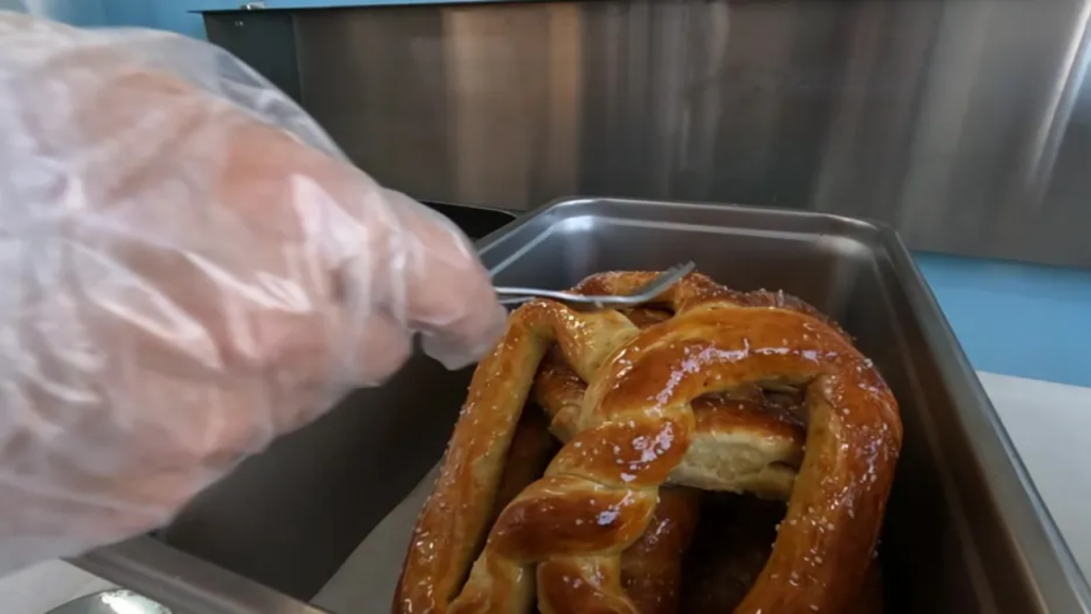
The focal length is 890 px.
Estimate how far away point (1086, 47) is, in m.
0.409
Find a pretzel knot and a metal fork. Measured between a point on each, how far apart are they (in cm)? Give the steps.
Pretzel knot: pixel (647, 452), depth ≈ 21.7 cm
Metal fork: pixel (600, 301), depth ≈ 28.9 cm
Difference across the image ≈ 3.8 cm
Depth difference = 28.9 − 21.7 = 7.2 cm
Distance = √(difference across the image² + depth difference²) = √(3.8² + 7.2²) = 8.1 cm
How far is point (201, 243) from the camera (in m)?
0.149
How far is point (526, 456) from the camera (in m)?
0.272
